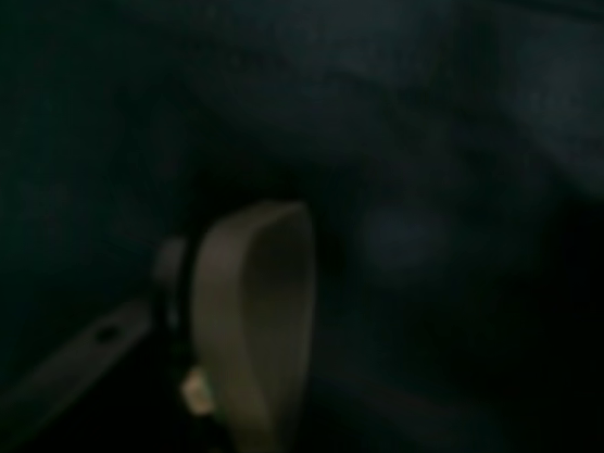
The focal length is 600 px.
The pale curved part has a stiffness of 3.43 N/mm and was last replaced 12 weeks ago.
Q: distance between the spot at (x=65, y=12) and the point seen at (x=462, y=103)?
~7.5 centimeters
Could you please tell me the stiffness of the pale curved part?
The pale curved part has a stiffness of 3.43 N/mm.
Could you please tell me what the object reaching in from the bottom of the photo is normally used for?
Gripping and picking things up
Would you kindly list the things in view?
A pale gripper finger, a grey bar-like part with a dark hole, and a dark, blurry surface
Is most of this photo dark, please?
Yes, most of it is dark.
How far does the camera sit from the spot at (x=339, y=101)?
~10.5 centimeters
